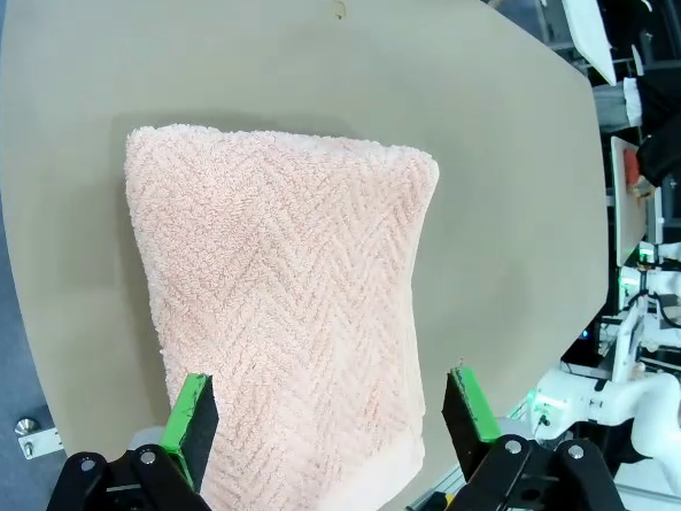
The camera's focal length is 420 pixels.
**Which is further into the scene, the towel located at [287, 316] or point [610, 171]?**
point [610, 171]

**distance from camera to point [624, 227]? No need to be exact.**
168 centimetres

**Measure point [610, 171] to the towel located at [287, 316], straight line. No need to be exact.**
203 centimetres

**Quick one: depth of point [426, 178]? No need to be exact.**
26 centimetres

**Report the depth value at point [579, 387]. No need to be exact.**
89 centimetres

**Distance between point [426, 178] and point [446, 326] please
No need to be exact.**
21 centimetres

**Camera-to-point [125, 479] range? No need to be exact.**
8 centimetres

